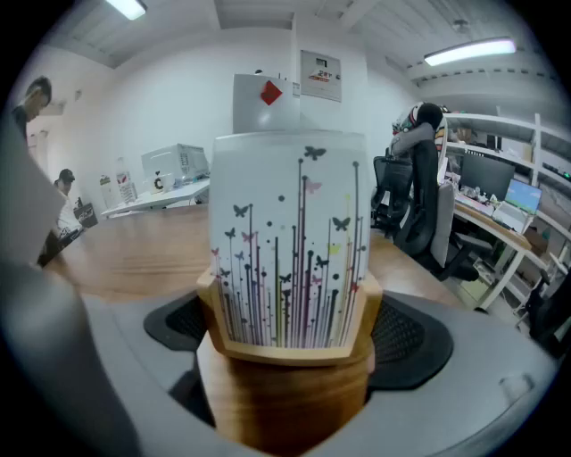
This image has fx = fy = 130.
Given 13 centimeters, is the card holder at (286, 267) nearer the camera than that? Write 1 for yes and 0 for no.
1
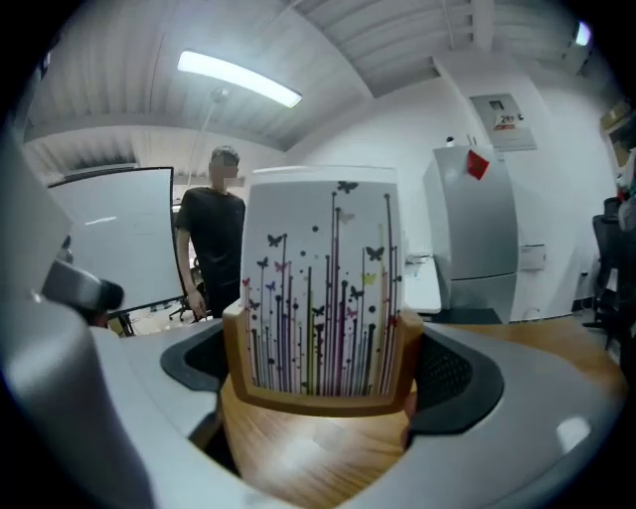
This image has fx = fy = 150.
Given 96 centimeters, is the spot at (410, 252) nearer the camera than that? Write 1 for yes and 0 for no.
0
